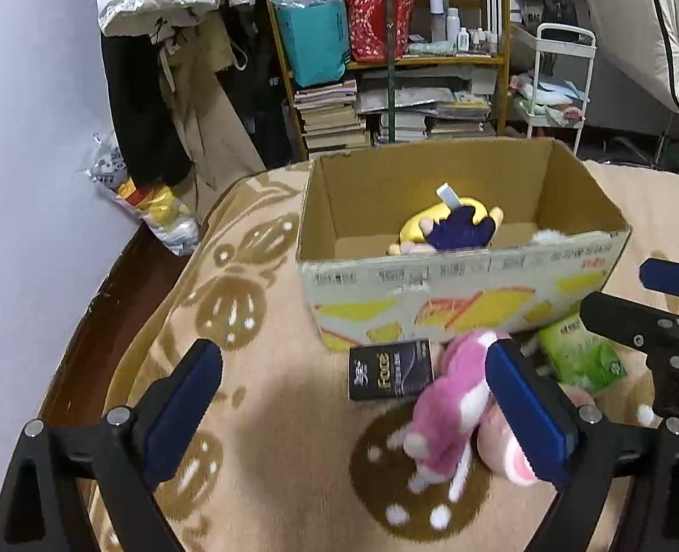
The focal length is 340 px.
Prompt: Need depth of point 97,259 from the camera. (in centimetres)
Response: Around 93.4 cm

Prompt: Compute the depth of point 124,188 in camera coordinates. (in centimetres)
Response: Around 85.9 cm

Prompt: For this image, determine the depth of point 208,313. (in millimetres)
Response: Around 366 mm

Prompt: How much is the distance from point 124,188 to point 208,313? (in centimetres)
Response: Around 76.0 cm

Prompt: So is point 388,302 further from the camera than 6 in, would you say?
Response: Yes

